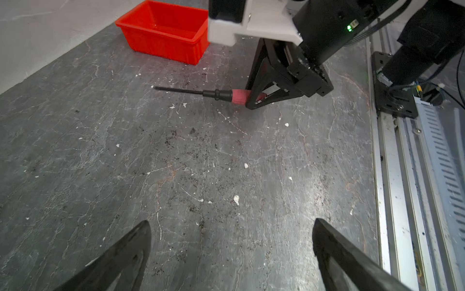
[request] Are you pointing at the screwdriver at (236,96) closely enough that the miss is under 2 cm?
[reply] no
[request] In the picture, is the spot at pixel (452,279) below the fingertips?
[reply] Yes.
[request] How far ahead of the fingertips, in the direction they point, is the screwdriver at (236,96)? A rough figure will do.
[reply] About 17 cm along the axis.
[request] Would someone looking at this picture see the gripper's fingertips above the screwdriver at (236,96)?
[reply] No.
